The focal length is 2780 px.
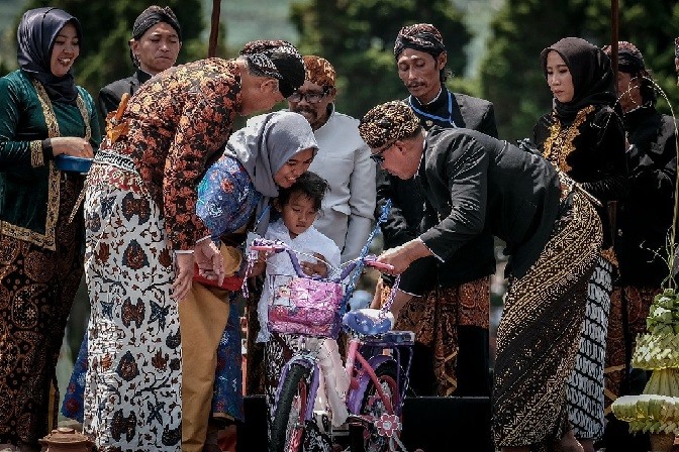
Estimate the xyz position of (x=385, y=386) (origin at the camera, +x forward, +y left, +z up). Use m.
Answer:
(12.46, -0.21, -0.72)

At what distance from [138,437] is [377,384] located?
122 cm

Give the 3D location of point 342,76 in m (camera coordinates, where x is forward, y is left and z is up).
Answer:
(62.53, -0.06, 3.37)

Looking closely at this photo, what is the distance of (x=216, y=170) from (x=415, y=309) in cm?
260

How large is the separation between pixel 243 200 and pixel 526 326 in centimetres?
145

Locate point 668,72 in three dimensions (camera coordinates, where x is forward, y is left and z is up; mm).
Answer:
(41452, -4901, 2296)

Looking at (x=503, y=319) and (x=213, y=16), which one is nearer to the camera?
(x=503, y=319)

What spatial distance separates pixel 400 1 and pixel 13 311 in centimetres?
5482

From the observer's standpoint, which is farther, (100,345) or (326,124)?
(326,124)

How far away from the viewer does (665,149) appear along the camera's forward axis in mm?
15789

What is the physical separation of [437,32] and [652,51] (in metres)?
27.8

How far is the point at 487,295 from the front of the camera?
1434 cm

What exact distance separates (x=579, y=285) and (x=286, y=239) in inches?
54.4

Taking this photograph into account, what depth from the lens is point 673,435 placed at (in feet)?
40.6

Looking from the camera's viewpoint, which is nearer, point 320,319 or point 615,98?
point 320,319

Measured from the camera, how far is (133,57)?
15354 millimetres

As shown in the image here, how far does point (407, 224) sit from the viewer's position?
14.7 metres

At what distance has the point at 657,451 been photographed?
12474 mm

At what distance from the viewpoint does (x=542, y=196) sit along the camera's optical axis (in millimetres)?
12560

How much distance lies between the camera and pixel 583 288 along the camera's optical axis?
1277cm

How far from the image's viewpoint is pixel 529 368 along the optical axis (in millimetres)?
12529
